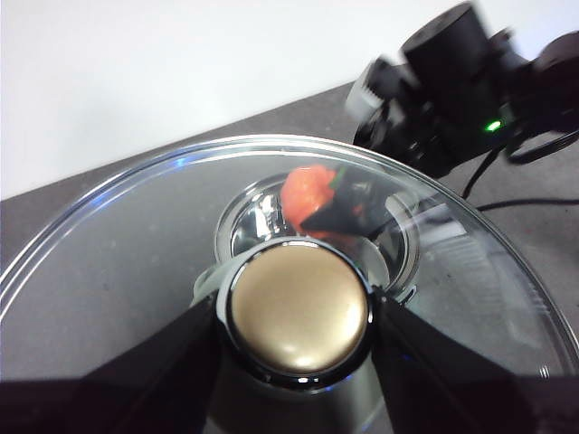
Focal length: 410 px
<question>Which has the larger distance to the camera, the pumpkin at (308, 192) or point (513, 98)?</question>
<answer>That would be point (513, 98).</answer>
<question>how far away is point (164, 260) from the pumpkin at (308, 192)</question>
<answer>approx 7.8cm</answer>
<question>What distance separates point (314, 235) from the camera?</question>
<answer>Depth: 20.9cm.</answer>
